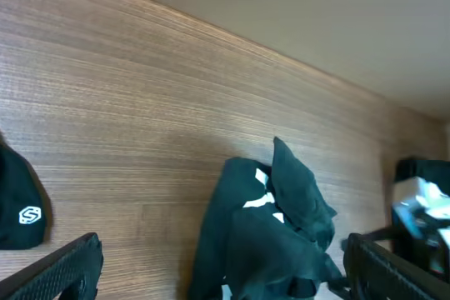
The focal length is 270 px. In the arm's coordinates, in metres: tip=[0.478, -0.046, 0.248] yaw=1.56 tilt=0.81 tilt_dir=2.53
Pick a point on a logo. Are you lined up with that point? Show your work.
Logo: pixel (31, 212)
Spot straight below the gripper: (109, 213)
Offset right in the image ≈ -0.075 m
Offset up in the image ≈ 0.001 m
Image right, in the arm's axes = (cos(yaw), sin(yaw)) = (cos(1.56), sin(1.56)) = (0.011, 1.000)
Image up, in the arm's axes = (-sin(yaw), cos(yaw)) = (-1.000, 0.011)
Move = offset right · image right + offset up · image up = -0.075 · (0.011, 1.000) + 0.001 · (-1.000, 0.011) = (-0.002, -0.075) m
New position = tip + move = (0.478, -0.046) + (-0.002, -0.075) = (0.476, -0.121) m
Distance to move = √((-0.002)² + (-0.075)²) = 0.075 m
Lined up (within 0.02 m)? 0.075 ≥ 0.02, so no
